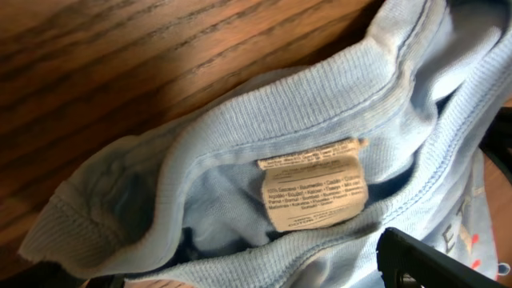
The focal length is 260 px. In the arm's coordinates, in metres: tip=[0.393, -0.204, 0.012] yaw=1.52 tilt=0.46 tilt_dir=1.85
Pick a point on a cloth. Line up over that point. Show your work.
Cloth: at (164, 219)
Where the gripper would land: (254, 236)
Gap right in the picture ≈ -0.030 m
Gap up in the picture ≈ 0.016 m
Picture right, in the arm's axes = (cos(yaw), sin(yaw)) = (cos(1.52), sin(1.52)) = (0.051, 0.999)
Picture up, in the arm's axes = (-sin(yaw), cos(yaw)) = (-0.999, 0.051)
Move = gap right × picture right + gap up × picture up = -0.030 × (0.051, 0.999) + 0.016 × (-0.999, 0.051) = (-0.018, -0.029) m
New position = tip + move = (0.393, -0.204) + (-0.018, -0.029) = (0.375, -0.233) m
Length of the move = √((-0.018)² + (-0.029)²) = 0.034 m
Already lined up (within 0.02 m)? 0.034 ≥ 0.02, so no
